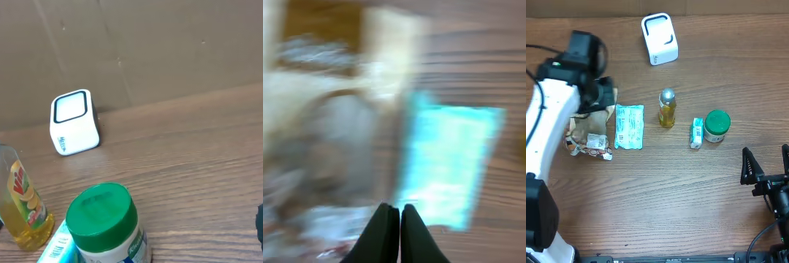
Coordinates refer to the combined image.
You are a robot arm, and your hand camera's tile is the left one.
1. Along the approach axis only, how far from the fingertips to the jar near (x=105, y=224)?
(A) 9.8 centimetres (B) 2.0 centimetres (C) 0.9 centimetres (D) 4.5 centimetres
A
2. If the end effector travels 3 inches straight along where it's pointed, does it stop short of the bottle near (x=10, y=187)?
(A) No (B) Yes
B
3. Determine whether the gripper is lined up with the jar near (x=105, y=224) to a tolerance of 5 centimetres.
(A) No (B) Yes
A
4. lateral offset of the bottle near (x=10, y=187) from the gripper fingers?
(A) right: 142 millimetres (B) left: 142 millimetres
B
